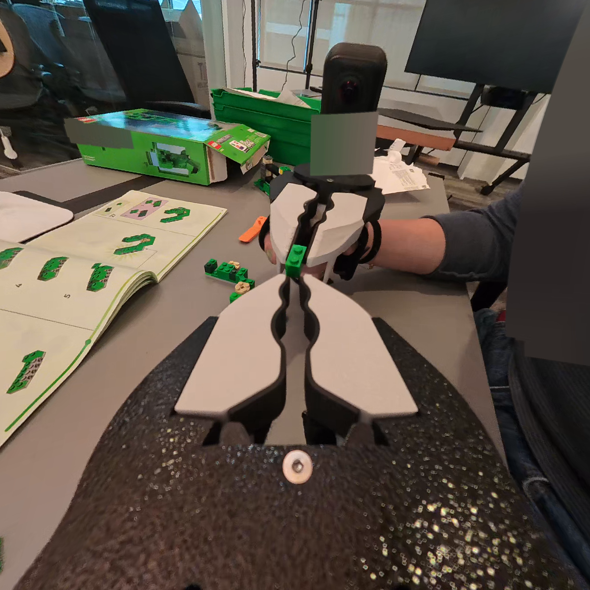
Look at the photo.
Query: Along the viewing direction, how far away is the surface at (x=515, y=136)?
Options: 1.29 m | 2.65 m
Result: 2.65 m
Query: Given 0.9 m, is the surface at (x=49, y=108) nearer the camera than that?
Options: Yes | No
Result: No
Query: Check whether the distance from the camera to the surface at (x=452, y=411) exceeds 0.05 m.
Options: Yes | No
Result: Yes
Query: How far would I have to move to get from the surface at (x=49, y=108) to the surface at (x=439, y=446) in a straight line?
Options: 3.45 m | 5.63 m
Result: 3.45 m
Query: What's the camera-distance offset of the surface at (x=385, y=22) beyond the surface at (x=439, y=446)?
Options: 2.90 m | 6.05 m
Result: 2.90 m
Query: Tell me how far it is between the surface at (x=385, y=22) and the surface at (x=101, y=50).
Options: 2.01 m | 3.19 m
Result: 3.19 m
